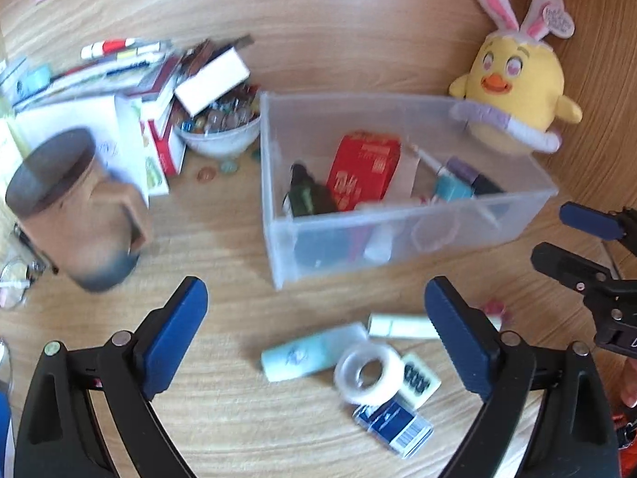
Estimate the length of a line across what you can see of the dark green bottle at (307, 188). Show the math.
Real size ~ 3.4 cm
Edges: (287, 193), (326, 185)
Size in the image = sqrt((326 - 287)**2 + (193 - 185)**2) = 40 px
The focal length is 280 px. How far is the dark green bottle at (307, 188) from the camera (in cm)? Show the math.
Depth = focal length * real size / size in the image = 280 * 3.4 / 40 = 23.8 cm
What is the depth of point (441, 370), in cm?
16.3
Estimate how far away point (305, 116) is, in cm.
28.2
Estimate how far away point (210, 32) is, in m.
0.271
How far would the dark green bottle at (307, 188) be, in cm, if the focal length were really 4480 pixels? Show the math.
Depth = focal length * real size / size in the image = 4480 * 3.4 / 40 = 380.8 cm
